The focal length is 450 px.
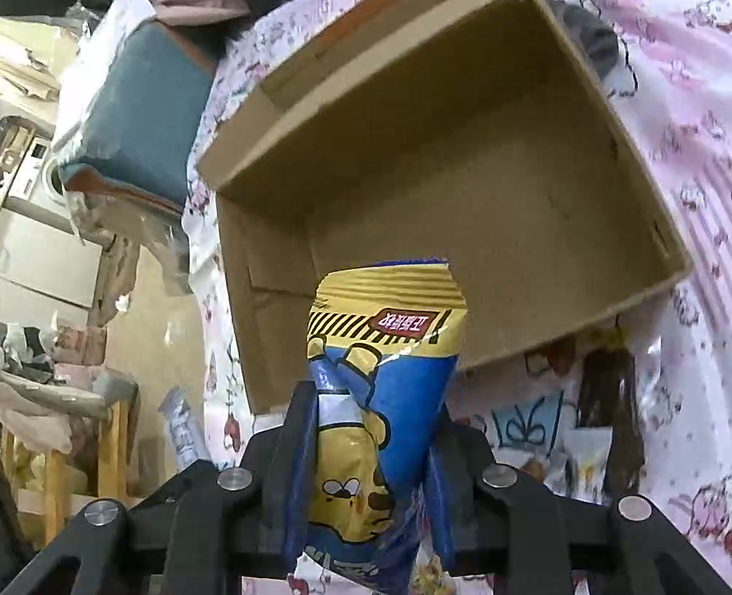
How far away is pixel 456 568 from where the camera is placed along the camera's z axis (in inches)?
2.61

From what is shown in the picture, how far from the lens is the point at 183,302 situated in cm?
162.1

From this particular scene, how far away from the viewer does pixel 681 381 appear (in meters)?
0.213

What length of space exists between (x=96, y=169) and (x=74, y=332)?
1.952 meters

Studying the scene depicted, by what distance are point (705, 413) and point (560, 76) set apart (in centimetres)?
24.9

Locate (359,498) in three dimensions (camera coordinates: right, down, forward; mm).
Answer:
(-1, 45, 94)

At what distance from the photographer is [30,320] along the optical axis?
2002 millimetres

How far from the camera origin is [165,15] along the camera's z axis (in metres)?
0.763

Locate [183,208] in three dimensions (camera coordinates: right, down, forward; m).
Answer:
(-0.288, -0.138, 0.661)

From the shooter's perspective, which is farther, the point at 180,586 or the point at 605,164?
the point at 605,164

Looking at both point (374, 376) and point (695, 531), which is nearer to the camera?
point (374, 376)

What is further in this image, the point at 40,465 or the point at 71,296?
the point at 71,296

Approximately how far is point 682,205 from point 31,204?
3.000m

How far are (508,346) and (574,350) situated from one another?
4.6cm

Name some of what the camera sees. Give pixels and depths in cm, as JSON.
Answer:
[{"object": "blue-and-yellow snack bag", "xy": [378, 407], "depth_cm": 9.6}]

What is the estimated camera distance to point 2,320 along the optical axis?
1.864 m

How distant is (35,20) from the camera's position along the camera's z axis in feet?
3.036

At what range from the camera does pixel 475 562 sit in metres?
0.065
